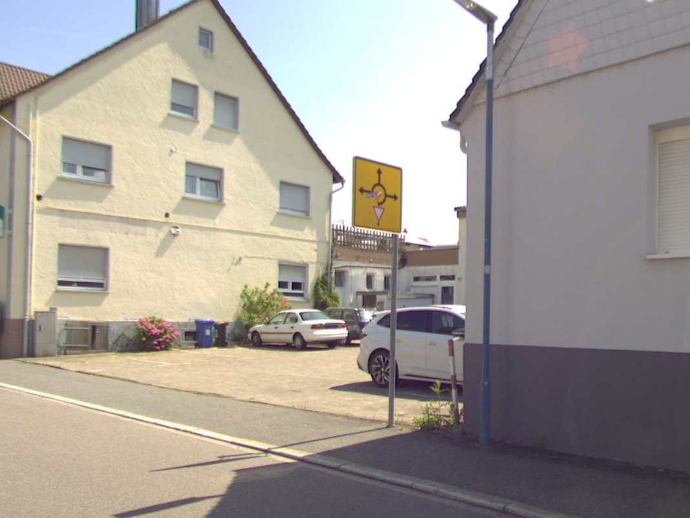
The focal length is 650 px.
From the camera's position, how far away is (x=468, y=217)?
780 cm

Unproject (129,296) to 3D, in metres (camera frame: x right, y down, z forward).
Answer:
(-7.64, 1.34, 24.24)

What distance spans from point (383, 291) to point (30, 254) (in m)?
15.8

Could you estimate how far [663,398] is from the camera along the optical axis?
5763 mm

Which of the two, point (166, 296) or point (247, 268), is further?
point (247, 268)

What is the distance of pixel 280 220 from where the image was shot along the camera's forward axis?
28636 mm

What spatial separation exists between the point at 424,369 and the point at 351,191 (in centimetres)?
512

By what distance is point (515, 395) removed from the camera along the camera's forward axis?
23.1 ft

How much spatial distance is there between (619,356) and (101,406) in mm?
8557

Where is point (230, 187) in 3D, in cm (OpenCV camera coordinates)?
(-457, -279, 2711)

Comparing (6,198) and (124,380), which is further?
(6,198)

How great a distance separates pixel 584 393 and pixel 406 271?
26.9 m

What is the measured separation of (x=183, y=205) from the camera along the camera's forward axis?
25.8 m

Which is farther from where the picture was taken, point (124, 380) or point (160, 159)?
point (160, 159)

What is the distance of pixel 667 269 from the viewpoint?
582 centimetres

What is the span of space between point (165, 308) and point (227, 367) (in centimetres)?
788

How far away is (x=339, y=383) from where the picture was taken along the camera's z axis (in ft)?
44.8

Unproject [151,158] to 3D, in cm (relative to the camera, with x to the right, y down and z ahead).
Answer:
(-704, -356, 2507)

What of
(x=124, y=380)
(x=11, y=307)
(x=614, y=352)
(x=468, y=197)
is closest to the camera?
(x=614, y=352)

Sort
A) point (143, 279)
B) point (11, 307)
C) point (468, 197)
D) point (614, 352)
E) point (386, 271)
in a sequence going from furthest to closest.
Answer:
point (386, 271)
point (143, 279)
point (11, 307)
point (468, 197)
point (614, 352)

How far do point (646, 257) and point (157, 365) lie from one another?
15520 mm

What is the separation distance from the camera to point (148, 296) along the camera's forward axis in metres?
24.7

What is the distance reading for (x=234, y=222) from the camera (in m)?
27.2
